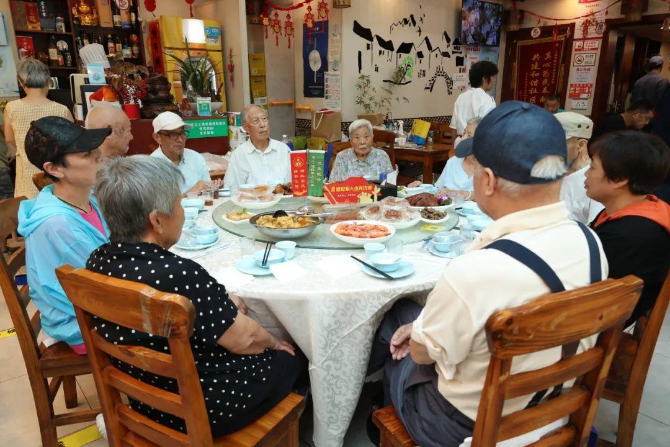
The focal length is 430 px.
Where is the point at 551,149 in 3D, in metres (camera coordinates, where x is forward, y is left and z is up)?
(0.99, -0.49, 0.17)

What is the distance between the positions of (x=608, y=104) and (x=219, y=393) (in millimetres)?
7904

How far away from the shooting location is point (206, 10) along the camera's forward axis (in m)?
6.14

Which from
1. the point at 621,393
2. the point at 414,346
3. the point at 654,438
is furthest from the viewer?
the point at 654,438

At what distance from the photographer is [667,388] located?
7.25ft

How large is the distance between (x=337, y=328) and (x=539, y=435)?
0.65 metres

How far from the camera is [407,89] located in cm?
669

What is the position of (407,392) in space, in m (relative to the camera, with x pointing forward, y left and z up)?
(1.29, -0.22, -0.50)

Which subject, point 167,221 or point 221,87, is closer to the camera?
point 167,221

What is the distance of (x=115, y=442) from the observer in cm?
122

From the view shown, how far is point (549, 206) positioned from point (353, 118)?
5347 mm

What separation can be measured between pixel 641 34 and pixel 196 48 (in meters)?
7.29

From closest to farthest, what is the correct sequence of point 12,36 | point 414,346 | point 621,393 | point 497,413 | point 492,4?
point 497,413
point 414,346
point 621,393
point 12,36
point 492,4

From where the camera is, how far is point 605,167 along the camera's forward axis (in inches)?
63.9

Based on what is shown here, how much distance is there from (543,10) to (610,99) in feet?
5.92

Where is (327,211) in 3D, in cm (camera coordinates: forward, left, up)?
(232, 4, 6)

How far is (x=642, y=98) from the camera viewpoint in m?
5.28

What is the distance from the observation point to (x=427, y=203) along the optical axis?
2.31 metres

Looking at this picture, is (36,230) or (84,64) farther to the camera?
(84,64)

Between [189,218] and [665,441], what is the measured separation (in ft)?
7.76

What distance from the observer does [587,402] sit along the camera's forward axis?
3.49 feet

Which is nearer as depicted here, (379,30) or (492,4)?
(379,30)

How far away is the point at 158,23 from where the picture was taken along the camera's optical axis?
5484 mm
